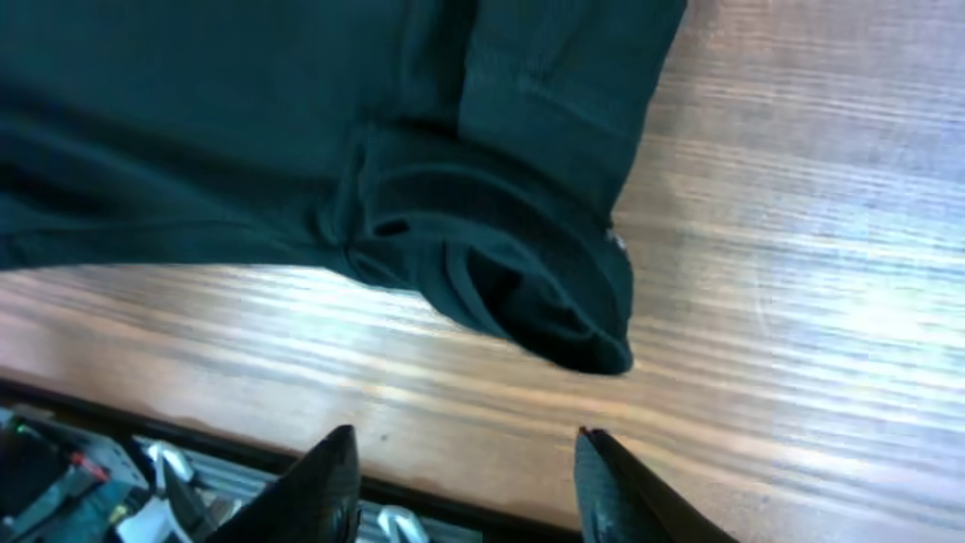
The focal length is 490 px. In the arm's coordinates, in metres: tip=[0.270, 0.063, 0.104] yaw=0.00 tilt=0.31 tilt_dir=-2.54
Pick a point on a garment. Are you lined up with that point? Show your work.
Garment: at (386, 141)
Spot straight below the gripper: (533, 270)
Gap right in the picture ≈ -0.057 m
Gap up in the picture ≈ 0.024 m
Picture right, in the arm's axes = (cos(yaw), sin(yaw)) = (cos(0.00), sin(0.00)) = (1.000, 0.000)
Picture up, in the arm's axes = (-sin(yaw), cos(yaw)) = (0.000, 1.000)
Move = gap right × picture right + gap up × picture up = -0.057 × (1.000, 0.000) + 0.024 × (0.000, 1.000) = (-0.057, 0.024) m
Goal = tip + move = (0.270, 0.063) + (-0.057, 0.024) = (0.213, 0.087) m
Length of the move = √((-0.057)² + 0.024²) = 0.062 m
Lined up (within 0.02 m)? 0.062 ≥ 0.02, so no
